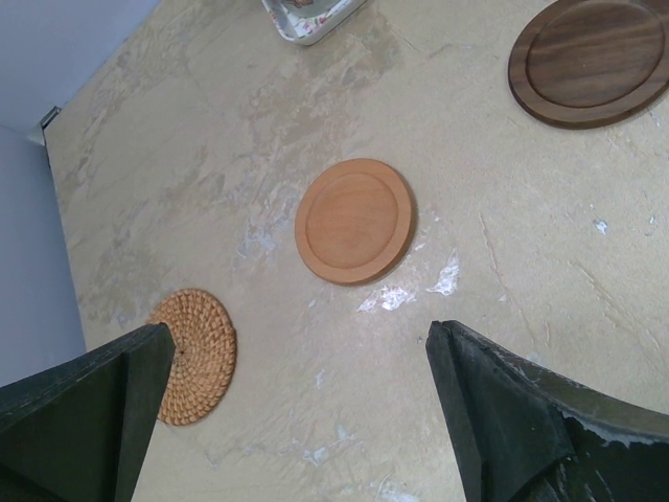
Q1. Estimate, in the real 3D scene, the distance from the smooth tan coaster at 355,221 to the dark wood coaster at 598,61. Answer in a sentence.
A1. The distance separating the smooth tan coaster at 355,221 and the dark wood coaster at 598,61 is roughly 171 mm.

Q2. Check which of the point at 501,165 and the woven coaster at 194,356 is farther from the camera. Answer in a sentence.
A2. Checking the point at 501,165 against the woven coaster at 194,356, the farther from the camera turns out to be the woven coaster at 194,356.

Q3. Work out how far the woven coaster at 194,356 is from the point at 200,240. Answer in a sentence.
A3. Measured point to point, the woven coaster at 194,356 and the point at 200,240 are 99 mm apart.

Q4. How far does the dark wood coaster at 598,61 lie from the point of view of this shot? Answer in a sentence.
A4. The dark wood coaster at 598,61 has a depth from the camera of 260 mm.

Q5. Need depth of the point at 637,95 from the camera. Answer in a sentence.
A5. The estimated depth of the point at 637,95 from the camera is 245 mm.

